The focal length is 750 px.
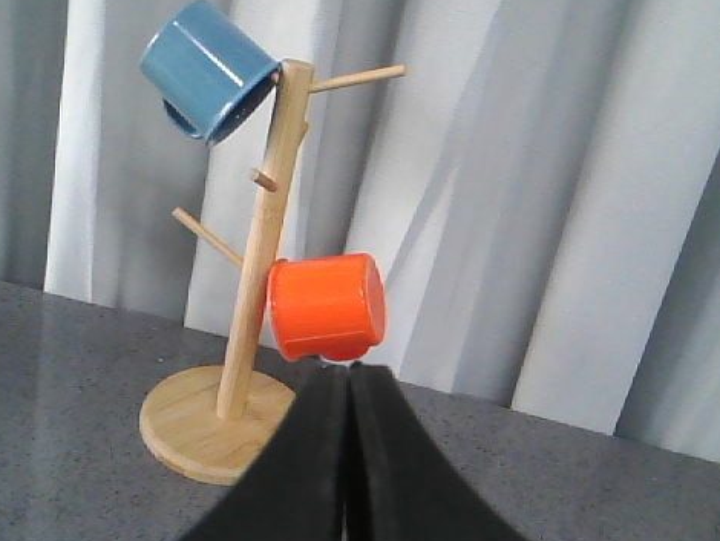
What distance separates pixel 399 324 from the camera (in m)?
0.680

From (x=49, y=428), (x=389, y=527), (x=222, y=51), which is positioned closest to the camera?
(x=389, y=527)

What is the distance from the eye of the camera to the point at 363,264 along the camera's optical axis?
0.522 meters

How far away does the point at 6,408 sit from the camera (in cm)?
55.8

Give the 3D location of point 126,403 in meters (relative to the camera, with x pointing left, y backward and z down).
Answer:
(0.182, -0.592, 0.104)

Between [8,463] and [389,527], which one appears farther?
[8,463]

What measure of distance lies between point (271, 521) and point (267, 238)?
455mm

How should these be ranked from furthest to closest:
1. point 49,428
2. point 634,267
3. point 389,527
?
point 634,267, point 49,428, point 389,527

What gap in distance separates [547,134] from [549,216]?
0.249ft

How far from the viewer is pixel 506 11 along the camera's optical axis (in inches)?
21.96

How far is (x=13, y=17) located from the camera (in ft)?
2.066

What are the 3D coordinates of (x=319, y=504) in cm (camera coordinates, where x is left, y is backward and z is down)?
(0.4, -7.6, 2.3)

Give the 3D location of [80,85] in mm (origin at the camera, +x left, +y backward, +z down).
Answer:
(229, -611, -152)

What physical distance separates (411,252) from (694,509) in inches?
12.33

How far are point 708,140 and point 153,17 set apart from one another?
447mm

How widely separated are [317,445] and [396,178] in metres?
0.545

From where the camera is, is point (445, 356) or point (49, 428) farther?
point (445, 356)

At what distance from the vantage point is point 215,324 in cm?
71.0

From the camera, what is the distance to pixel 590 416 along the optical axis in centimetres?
69.9

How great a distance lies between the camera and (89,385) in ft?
1.976

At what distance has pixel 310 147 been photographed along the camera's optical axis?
63.0 cm

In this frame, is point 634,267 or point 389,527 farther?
point 634,267

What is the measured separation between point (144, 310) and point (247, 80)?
336mm
